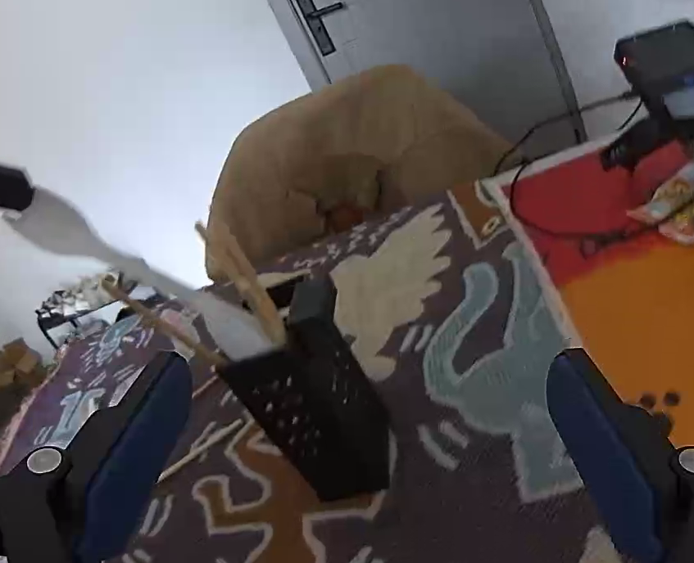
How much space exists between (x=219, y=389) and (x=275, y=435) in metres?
0.216

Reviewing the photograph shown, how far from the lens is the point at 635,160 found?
1.292ft

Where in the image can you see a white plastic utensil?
(99, 242)

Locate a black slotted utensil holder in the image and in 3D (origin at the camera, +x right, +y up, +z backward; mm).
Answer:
(316, 399), at (-16, -61, -257)

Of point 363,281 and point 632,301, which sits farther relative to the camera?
point 363,281

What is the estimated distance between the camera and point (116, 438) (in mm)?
86

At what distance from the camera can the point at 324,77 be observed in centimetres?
168.2

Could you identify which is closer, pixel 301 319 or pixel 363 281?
pixel 301 319

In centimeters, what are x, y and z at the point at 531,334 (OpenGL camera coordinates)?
(12.8, -3.9, -33.8)

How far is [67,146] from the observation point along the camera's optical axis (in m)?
1.865

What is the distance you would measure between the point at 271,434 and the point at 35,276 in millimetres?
2496

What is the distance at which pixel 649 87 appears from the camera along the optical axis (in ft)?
1.105

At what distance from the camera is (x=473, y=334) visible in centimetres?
37.1

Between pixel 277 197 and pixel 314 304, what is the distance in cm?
60.7

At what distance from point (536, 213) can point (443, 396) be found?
0.244 m

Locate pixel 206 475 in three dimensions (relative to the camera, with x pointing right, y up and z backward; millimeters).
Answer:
(-111, -156, -371)

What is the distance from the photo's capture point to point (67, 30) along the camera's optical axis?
1606 mm

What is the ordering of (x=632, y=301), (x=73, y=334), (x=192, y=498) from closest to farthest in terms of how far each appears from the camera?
(x=632, y=301), (x=192, y=498), (x=73, y=334)

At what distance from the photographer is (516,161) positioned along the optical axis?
2.093 feet
